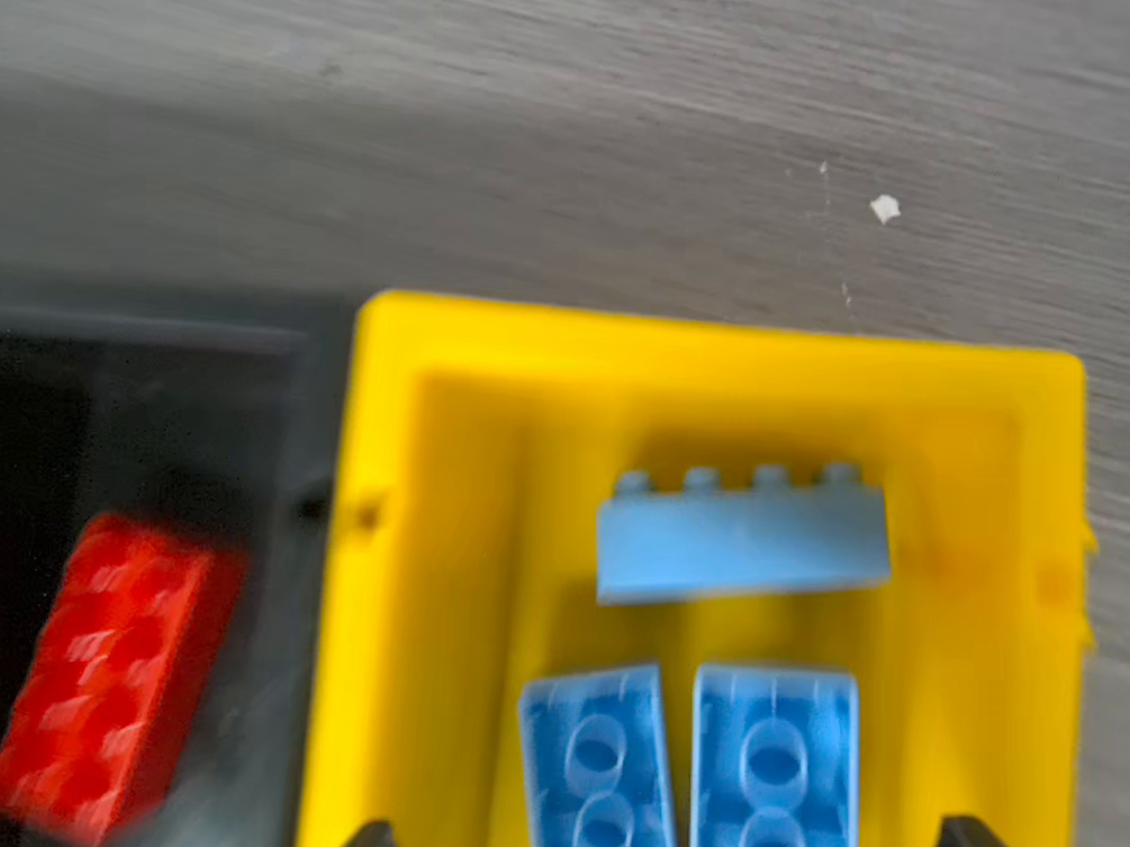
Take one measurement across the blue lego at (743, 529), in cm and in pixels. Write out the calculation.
True size ~ 6.2 cm
Edges: (598, 539), (886, 521)
Size in pixels = sqrt((886 - 598)**2 + (539 - 521)**2) = 289 px
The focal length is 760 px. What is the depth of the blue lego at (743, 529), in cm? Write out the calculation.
Distance = focal length * true size / size in pixels = 760 * 6.2 / 289 = 16.3 cm
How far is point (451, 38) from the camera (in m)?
0.22
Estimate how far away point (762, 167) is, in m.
0.21
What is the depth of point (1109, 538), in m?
0.20
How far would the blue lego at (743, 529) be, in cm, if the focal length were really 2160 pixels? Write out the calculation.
Distance = focal length * true size / size in pixels = 2160 * 6.2 / 289 = 46.3 cm
